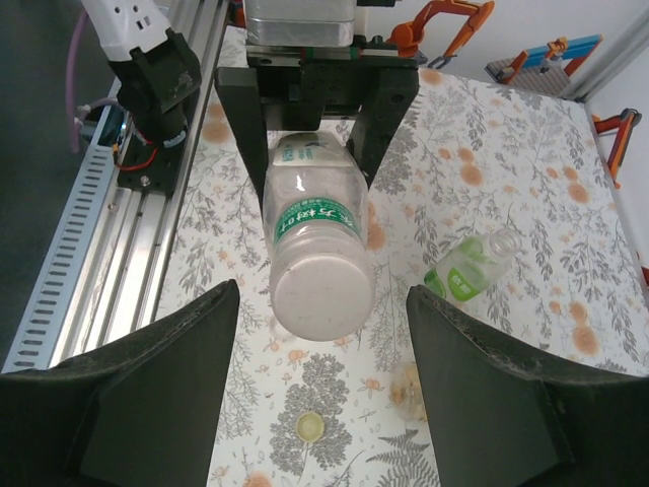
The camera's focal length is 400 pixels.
<question>Tell me how wide the small cap at <309, 426> is. Roughly is fine.</question>
<answer>3 centimeters</answer>
<question>Is the breadth of the white cap at <322, 288> smaller than 9 centimeters?</question>
<answer>Yes</answer>
<question>I want to know how far the small cap at <309, 426> is from the camera. Roughly is fine.</question>
<answer>44 centimeters</answer>
<question>What's the depth of the white cap at <322, 288> in this frame? Roughly is fine.</question>
<answer>14 centimeters</answer>
